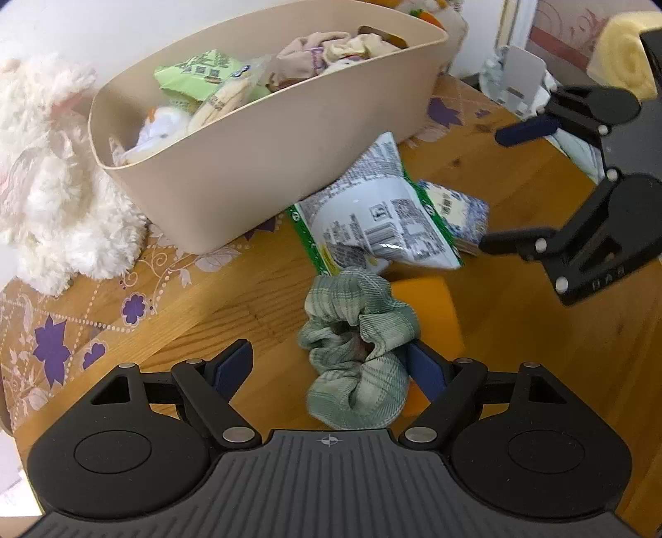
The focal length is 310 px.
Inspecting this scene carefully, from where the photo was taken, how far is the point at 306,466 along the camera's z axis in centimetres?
5.3

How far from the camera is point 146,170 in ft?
0.443

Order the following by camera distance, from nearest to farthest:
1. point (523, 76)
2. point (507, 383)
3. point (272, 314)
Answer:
point (507, 383)
point (272, 314)
point (523, 76)

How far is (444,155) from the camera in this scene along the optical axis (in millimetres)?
295

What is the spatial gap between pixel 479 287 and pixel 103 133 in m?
0.335

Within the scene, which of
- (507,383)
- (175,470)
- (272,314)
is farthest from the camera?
(272,314)

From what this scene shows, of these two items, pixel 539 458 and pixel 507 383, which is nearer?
pixel 539 458

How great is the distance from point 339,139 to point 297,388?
0.182 metres

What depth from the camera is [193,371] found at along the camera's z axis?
88mm

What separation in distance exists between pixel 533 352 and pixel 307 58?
35.9cm

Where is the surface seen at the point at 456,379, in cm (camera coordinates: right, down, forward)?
(3.6, 3.0, 8.5)

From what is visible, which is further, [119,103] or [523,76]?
[523,76]

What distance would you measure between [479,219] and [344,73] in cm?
15.4

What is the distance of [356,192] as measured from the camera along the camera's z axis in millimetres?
183

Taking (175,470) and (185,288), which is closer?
(175,470)

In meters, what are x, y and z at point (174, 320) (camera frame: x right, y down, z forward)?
(-0.129, 0.033, 0.221)

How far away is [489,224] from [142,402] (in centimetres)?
28.3

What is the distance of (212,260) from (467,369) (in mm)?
216

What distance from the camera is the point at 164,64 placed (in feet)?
0.735

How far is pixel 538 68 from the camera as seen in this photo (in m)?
0.325

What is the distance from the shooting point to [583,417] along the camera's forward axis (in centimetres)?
5.6

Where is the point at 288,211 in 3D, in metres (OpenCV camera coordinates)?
(-0.040, -0.057, 0.253)

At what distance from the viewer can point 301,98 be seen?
0.523ft
